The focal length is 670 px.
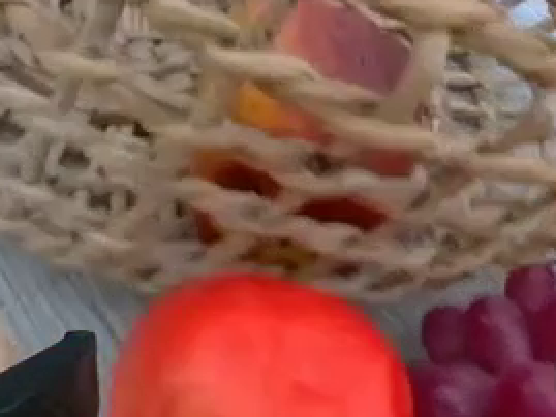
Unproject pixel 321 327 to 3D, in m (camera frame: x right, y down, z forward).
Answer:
(0.008, 0.022, 0.125)

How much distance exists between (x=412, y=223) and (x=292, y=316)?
0.04 meters

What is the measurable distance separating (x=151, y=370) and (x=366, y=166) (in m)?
0.06

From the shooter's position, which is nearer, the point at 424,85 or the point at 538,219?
the point at 424,85

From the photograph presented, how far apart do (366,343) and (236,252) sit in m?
0.05

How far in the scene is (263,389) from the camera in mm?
114

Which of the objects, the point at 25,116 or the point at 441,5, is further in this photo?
the point at 25,116

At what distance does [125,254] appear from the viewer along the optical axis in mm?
173

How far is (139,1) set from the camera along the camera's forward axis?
0.400 feet

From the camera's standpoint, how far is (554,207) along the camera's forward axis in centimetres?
15.7

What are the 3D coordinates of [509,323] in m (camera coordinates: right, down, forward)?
(0.058, 0.029, 0.167)

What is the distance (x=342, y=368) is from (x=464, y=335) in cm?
6.2

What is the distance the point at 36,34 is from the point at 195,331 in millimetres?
68

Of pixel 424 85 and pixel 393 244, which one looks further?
pixel 393 244

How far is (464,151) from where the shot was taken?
0.438 ft

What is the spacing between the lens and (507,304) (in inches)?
6.74

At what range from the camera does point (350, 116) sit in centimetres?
12.6

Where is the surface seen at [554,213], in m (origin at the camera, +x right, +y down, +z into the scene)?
(0.066, 0.001, 0.159)

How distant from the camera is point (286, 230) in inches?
6.03

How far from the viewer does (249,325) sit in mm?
122

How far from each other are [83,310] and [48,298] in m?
0.01
